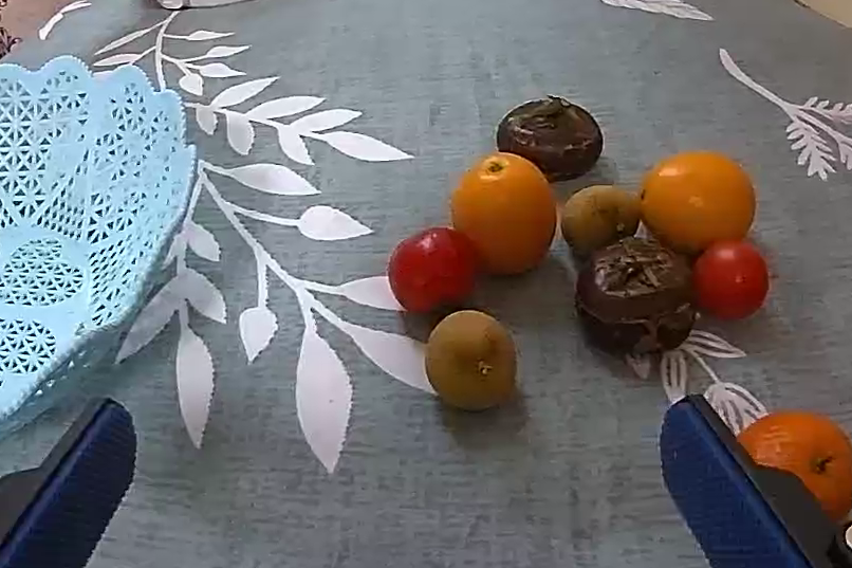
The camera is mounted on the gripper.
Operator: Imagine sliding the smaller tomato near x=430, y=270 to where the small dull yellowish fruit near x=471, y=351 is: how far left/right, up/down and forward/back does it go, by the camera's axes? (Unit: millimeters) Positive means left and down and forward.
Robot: (-10, 21, -27)
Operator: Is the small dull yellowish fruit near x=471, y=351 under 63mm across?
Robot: yes
